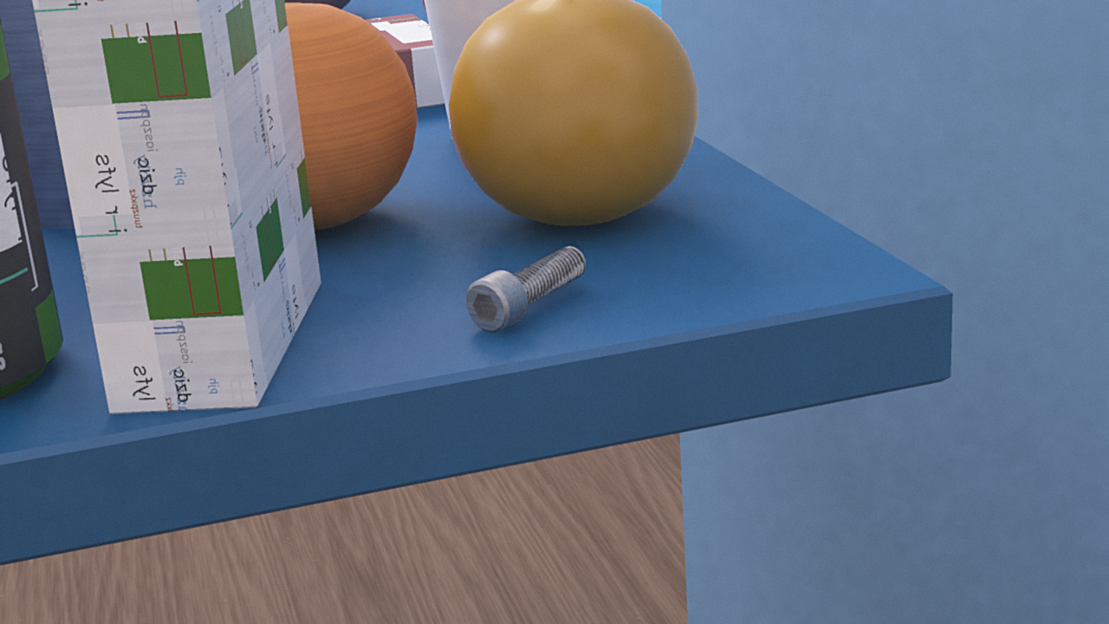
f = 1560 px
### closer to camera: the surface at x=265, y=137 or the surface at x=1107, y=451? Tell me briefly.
The surface at x=265, y=137 is closer to the camera.

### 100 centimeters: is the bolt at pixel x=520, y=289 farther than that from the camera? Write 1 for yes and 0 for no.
0

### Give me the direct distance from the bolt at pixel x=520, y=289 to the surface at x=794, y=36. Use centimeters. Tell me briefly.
About 57.2 centimeters apart.

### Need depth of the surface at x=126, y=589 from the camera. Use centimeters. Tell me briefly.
The camera is 153.7 centimeters from the surface at x=126, y=589.

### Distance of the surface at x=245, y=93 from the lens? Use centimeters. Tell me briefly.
Maybe 40.0 centimeters.

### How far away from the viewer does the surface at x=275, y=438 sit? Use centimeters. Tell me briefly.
Approximately 39.9 centimeters.

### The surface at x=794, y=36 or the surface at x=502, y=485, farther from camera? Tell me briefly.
Looks like the surface at x=502, y=485.

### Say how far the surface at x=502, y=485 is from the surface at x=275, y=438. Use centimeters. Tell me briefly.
Best guess: 130.1 centimeters.

